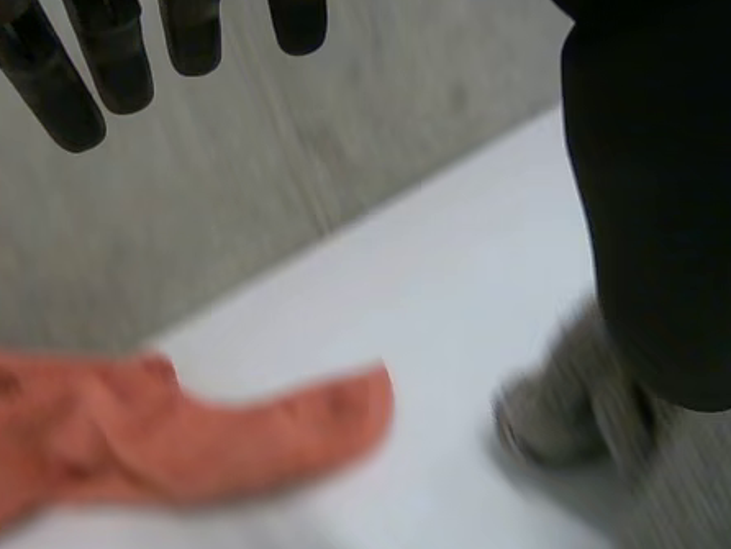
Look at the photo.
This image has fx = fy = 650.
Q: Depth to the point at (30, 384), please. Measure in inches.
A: roughly 17.4 inches
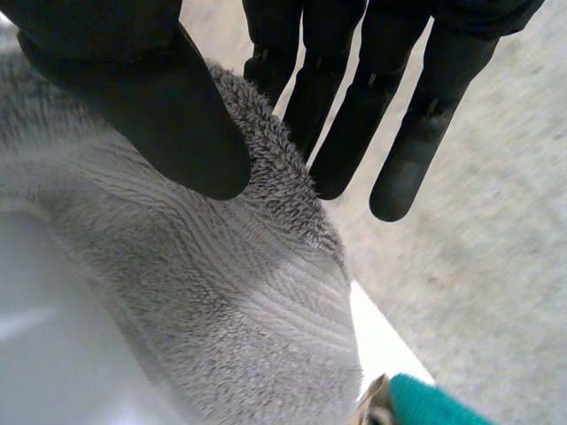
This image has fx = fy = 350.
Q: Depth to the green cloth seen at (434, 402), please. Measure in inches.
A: roughly 12.2 inches
